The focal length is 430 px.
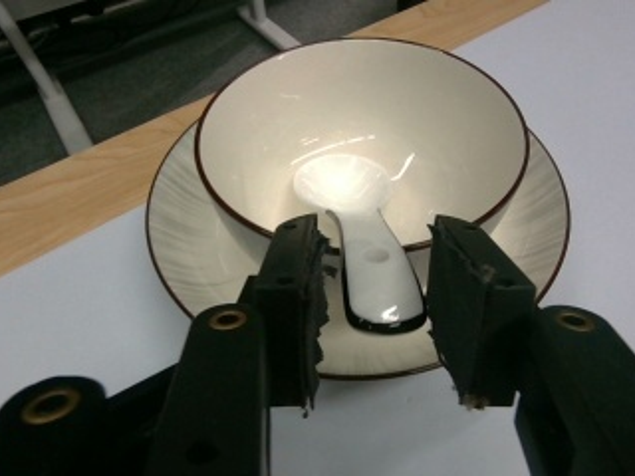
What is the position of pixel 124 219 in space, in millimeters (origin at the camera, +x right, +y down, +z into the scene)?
(-101, -10, 228)

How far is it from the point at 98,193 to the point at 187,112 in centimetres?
8.8

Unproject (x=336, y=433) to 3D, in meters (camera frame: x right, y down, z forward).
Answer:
(0.007, 0.071, 0.156)

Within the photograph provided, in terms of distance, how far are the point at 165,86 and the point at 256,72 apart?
140.7cm

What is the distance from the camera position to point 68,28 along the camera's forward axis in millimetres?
1705

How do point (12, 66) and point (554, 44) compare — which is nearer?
point (554, 44)

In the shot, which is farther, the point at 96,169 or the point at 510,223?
the point at 96,169

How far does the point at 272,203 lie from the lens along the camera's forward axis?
7.31 inches

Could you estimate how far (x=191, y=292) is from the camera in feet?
0.547

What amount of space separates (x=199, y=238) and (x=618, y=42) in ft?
1.065

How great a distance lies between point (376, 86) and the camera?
0.615ft

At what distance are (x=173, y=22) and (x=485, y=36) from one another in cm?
167.5

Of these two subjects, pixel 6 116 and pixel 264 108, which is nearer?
pixel 264 108

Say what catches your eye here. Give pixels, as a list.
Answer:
- spoon (366, 260)

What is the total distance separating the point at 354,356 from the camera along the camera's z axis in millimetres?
152

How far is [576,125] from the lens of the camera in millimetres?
250

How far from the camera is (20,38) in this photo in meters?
1.229

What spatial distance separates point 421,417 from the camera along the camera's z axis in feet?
0.515
